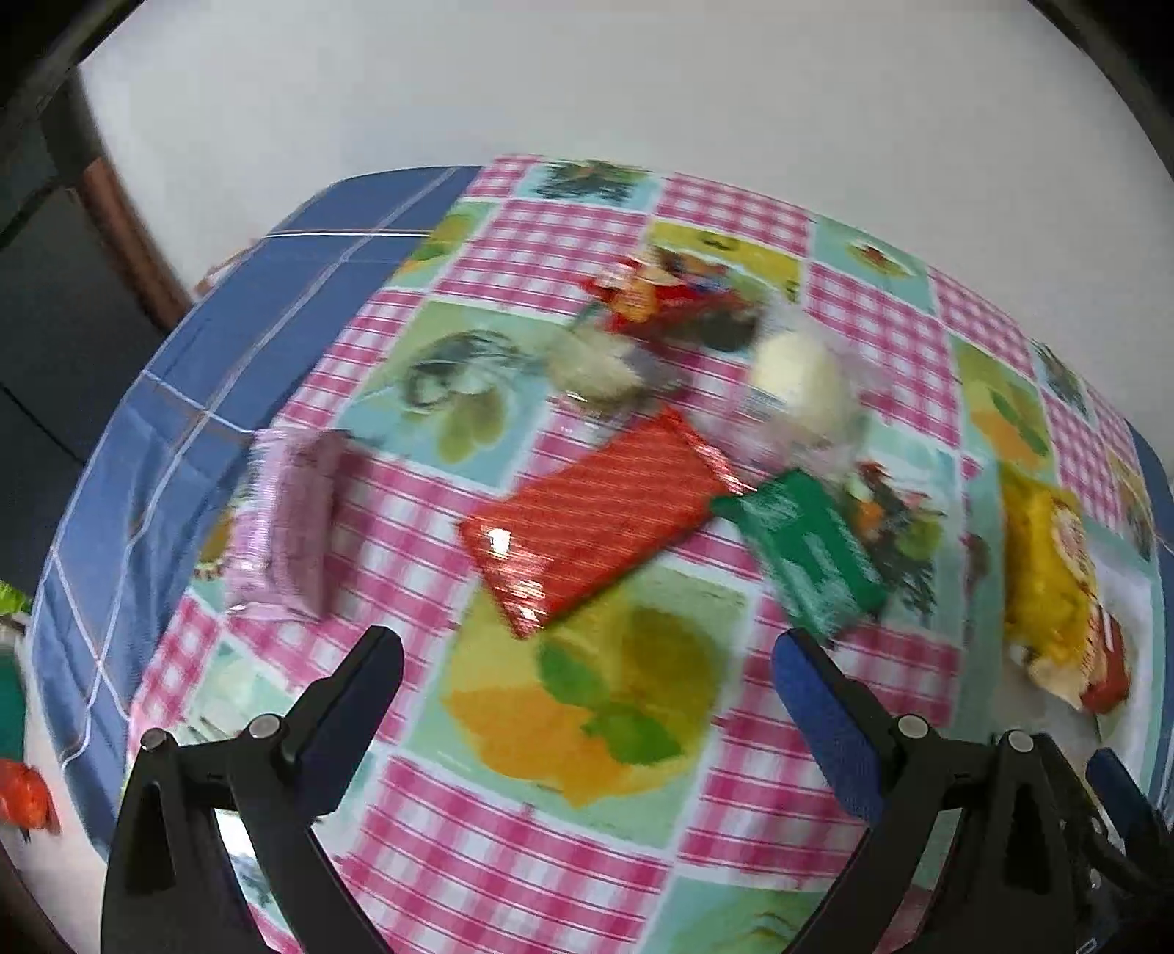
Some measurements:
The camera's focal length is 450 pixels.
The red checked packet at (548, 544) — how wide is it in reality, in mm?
53 mm.

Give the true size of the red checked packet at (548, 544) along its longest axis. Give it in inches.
5 in.

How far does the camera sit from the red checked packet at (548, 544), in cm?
19 cm.

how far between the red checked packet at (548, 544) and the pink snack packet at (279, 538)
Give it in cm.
12 cm.

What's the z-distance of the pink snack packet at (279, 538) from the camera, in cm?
17 cm.

